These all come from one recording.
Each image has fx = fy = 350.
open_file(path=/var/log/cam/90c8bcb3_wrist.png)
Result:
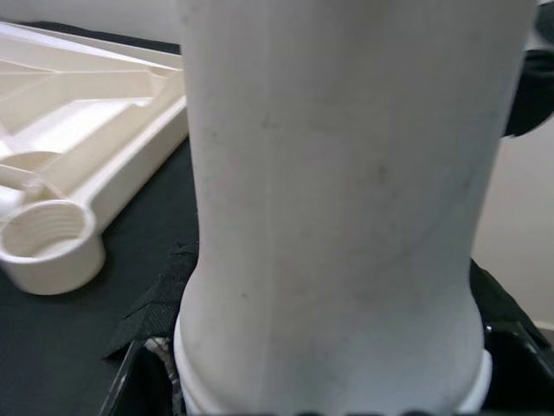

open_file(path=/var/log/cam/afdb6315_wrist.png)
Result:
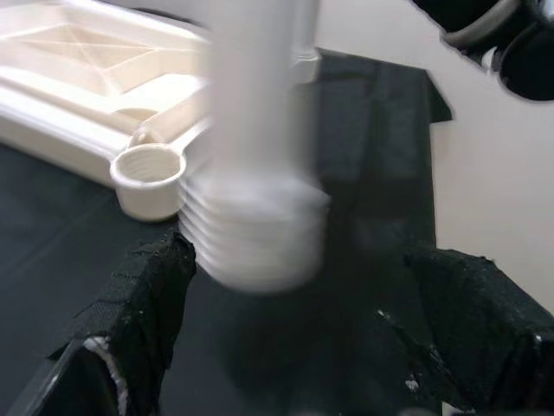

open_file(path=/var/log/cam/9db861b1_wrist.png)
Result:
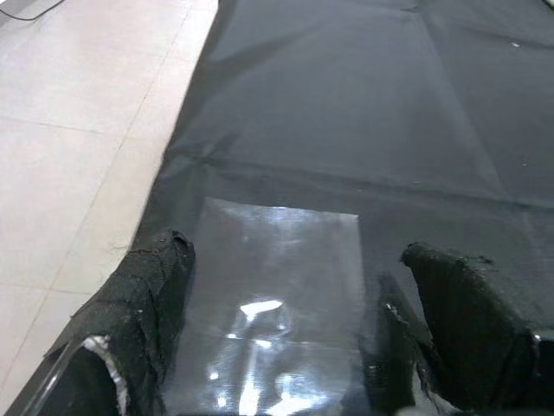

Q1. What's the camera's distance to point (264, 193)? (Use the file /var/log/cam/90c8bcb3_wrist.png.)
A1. 51 mm

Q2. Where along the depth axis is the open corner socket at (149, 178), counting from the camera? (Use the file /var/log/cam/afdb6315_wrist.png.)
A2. 277 mm

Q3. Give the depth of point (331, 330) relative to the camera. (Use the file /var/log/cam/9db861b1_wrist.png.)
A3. 108 mm

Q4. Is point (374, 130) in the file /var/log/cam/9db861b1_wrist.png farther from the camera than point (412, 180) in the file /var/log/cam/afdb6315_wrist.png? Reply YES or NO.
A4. NO

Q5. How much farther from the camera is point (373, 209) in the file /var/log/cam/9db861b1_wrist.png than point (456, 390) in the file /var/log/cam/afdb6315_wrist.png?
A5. 66 mm

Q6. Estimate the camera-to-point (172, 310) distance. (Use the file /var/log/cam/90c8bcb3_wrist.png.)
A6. 66 mm

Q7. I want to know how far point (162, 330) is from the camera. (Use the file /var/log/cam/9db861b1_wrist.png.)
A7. 76 mm

